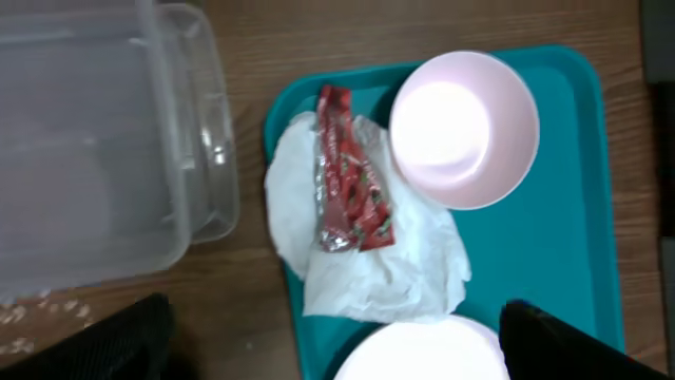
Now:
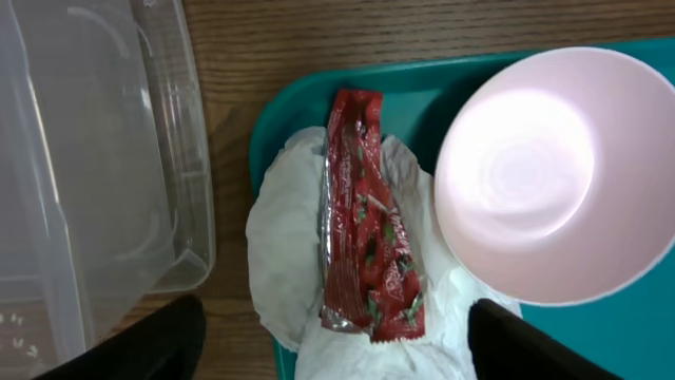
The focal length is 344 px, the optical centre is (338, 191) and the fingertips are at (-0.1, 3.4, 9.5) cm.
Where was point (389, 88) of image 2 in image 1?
[354, 85]
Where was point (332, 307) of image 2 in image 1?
[331, 233]
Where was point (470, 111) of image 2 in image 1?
[407, 96]
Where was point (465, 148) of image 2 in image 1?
[406, 122]
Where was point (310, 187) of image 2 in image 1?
[308, 152]
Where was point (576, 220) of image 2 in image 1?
[483, 165]
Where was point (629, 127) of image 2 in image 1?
[501, 101]
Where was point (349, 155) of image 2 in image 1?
[333, 128]
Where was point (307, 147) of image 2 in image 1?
[304, 125]
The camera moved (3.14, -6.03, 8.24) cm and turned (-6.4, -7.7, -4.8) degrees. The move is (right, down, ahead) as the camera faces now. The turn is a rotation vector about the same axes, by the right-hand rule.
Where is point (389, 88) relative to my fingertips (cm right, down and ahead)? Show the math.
Match in image 1: (354, 85)
Lens distortion: small
With the camera's turn undone = (354, 85) rotated by (6.4, 7.7, 4.8) degrees = (414, 43)
Shift in y = 43 − 88 = -45 px
Pixels from centre = 43 − 191 = -148 px
Depth = (focal length × move down − pixels from centre × move ahead) ÷ shift = (344 × (-6.03) − (-148) × 8.24) ÷ (-45) = (-2074.32 − (-1219.52)) ÷ (-45) = -854.8 ÷ (-45) = 19.0 cm
Right of the camera = (x − centre x) × depth ÷ focal length = (389 − 338) × 19.0 ÷ 344 = 2.8 cm
Down from the camera = (y − centre y) × depth ÷ focal length = (88 − 191) × 19.0 ÷ 344 = -5.7 cm
Offset = (right, down, depth) − fingertips = (2.8, -5.7, 19.0) − (-0.1, 3.4, 9.5) = (2.9, -9.1, 9.5) cm
Would closing now pinch that exact spot? no
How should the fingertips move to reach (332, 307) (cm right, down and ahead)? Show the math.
Match in image 1: (331, 233)
Lens distortion: small
With the camera's turn undone = (331, 233) rotated by (6.4, 7.7, 4.8) degrees = (375, 196)
Shift in y = 196 − 307 = -111 px
Pixels from centre = 196 − 191 = 5 px
Depth = (focal length × move down − pixels from centre × move ahead) ÷ shift = (344 × (-6.03) − 5 × 8.24) ÷ (-111) = (-2074.32 − 41.2) ÷ (-111) = -2115.52 ÷ (-111) = 19.1 cm
Right of the camera = (x − centre x) × depth ÷ focal length = (332 − 338) × 19.1 ÷ 344 = -0.3 cm
Down from the camera = (y − centre y) × depth ÷ focal length = (307 − 191) × 19.1 ÷ 344 = 6.4 cm
Offset = (right, down, depth) − fingertips = (-0.3, 6.4, 19.1) − (-0.1, 3.4, 9.5) = (-0.2, 3.0, 9.6) cm
Would closing now pinch that exact spot? no
